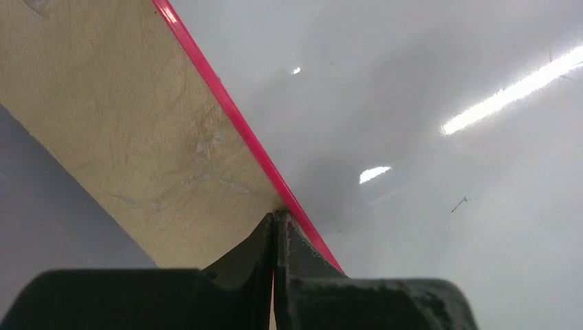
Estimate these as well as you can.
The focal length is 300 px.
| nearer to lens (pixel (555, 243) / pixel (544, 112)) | pixel (544, 112) |
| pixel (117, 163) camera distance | 15 cm |
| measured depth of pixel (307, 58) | 12 cm |
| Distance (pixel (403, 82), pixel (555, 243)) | 11 cm |
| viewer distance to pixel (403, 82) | 12 cm |
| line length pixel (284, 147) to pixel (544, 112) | 11 cm |
